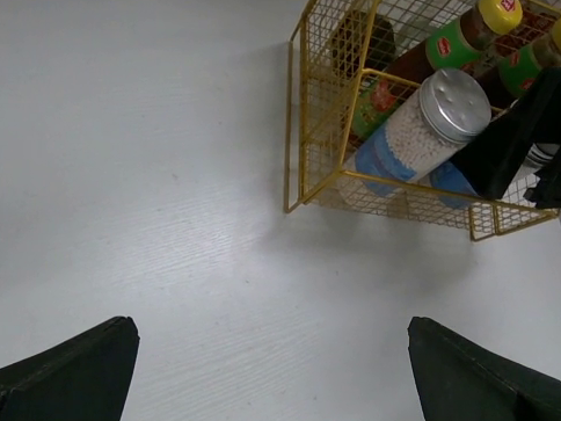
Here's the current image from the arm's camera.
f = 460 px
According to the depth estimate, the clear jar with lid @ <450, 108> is 323 mm from the camera.
